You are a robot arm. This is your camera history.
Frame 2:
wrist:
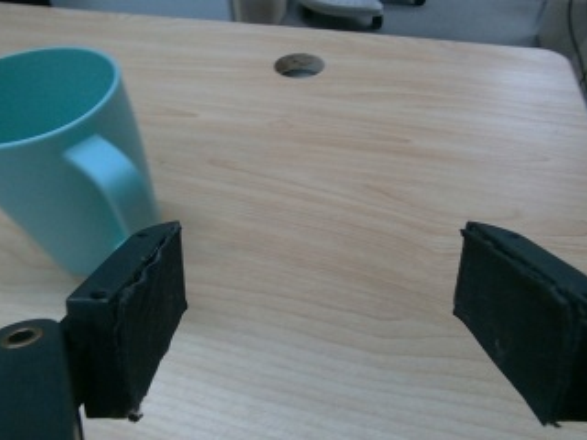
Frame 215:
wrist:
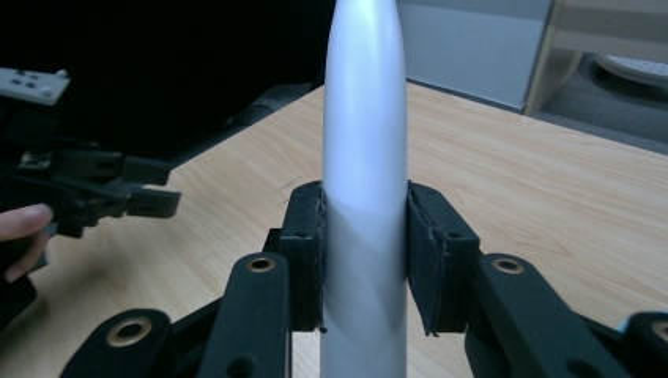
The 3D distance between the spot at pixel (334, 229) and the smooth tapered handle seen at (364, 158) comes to 0.021 meters.
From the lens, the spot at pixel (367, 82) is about 0.091 meters away.
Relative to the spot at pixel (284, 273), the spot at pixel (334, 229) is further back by 0.026 meters.
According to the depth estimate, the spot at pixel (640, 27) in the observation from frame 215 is 1.004 meters from the camera.
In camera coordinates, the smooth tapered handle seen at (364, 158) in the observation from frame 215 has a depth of 0.091 meters.
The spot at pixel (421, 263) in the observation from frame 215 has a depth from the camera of 0.084 meters.
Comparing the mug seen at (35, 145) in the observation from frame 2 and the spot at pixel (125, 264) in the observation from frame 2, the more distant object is the mug seen at (35, 145) in the observation from frame 2.
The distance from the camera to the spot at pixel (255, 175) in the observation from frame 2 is 0.287 meters.
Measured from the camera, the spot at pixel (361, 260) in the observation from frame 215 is 0.090 meters away.
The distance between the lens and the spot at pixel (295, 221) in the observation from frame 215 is 0.080 meters.
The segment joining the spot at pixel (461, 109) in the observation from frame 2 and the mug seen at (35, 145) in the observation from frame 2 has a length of 0.310 meters.
